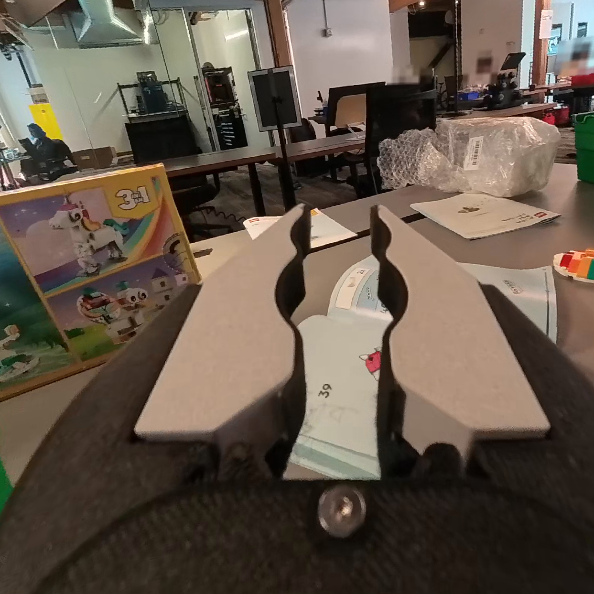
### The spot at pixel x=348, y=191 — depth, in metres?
3.870 metres

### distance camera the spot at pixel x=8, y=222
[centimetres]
28.0 centimetres

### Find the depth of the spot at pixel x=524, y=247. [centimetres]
38.1 centimetres

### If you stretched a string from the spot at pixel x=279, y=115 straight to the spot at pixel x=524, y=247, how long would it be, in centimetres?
190.7 centimetres

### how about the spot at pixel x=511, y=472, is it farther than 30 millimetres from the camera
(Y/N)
Y

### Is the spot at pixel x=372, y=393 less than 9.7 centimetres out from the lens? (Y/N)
N

